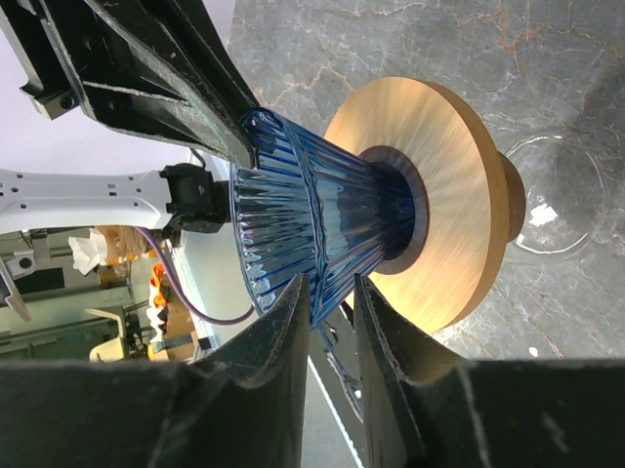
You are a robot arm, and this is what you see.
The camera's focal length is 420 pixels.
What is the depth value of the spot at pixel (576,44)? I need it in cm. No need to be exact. approx. 24 cm
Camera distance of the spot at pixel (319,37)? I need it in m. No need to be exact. approx. 0.47 m
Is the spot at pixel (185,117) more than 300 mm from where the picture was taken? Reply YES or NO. NO
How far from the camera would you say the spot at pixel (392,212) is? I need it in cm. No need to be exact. approx. 18 cm
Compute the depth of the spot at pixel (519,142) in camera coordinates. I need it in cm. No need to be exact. approx. 28 cm
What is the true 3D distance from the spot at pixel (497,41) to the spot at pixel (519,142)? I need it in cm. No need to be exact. approx. 7 cm
